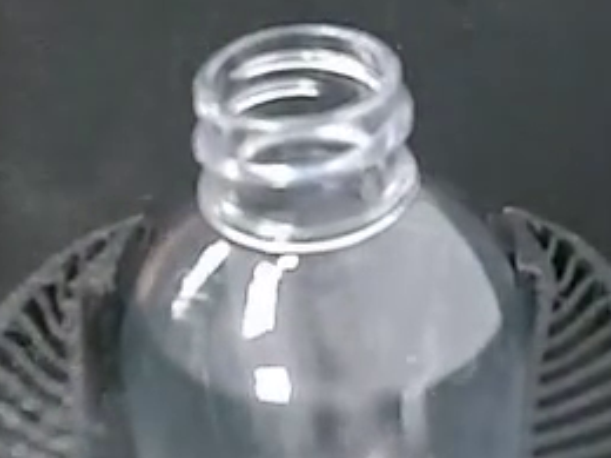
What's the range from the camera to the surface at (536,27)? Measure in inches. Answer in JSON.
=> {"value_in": 10.1}
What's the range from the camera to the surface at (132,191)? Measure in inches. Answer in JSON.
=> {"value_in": 9.9}
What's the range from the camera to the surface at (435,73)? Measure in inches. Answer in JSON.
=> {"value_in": 10.0}
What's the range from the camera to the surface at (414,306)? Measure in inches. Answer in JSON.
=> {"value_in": 4.7}
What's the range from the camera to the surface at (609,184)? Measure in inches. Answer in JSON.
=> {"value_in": 9.7}
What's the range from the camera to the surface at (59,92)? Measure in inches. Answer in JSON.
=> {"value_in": 10.2}
